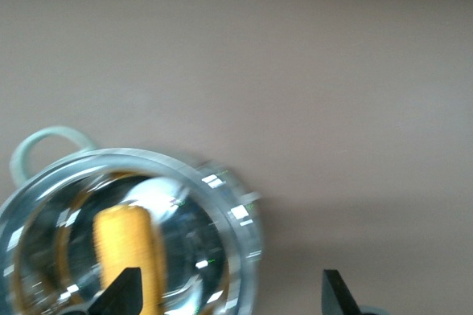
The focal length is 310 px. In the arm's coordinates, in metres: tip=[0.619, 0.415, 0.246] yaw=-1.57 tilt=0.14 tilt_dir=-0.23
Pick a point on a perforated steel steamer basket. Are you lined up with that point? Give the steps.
Perforated steel steamer basket: pixel (36, 275)
Going straight down, the gripper lands at: (238, 234)
Gap right in the image ~ -0.190 m
Gap up in the image ~ -0.041 m
Image right, in the arm's axes = (cos(yaw), sin(yaw)) = (cos(-1.57), sin(-1.57)) = (0.001, -1.000)
Image up, in the arm's axes = (-sin(yaw), cos(yaw)) = (1.000, 0.001)
Move = gap right * image right + gap up * image up = -0.190 * (0.001, -1.000) + (-0.041) * (1.000, 0.001) = (-0.041, 0.190) m
Goal = tip + move = (0.619, 0.415) + (-0.041, 0.190) = (0.578, 0.605) m
Length of the move = sqrt((-0.041)**2 + 0.190**2) = 0.194 m
Lined up (within 0.02 m)? 0.194 >= 0.02, so no
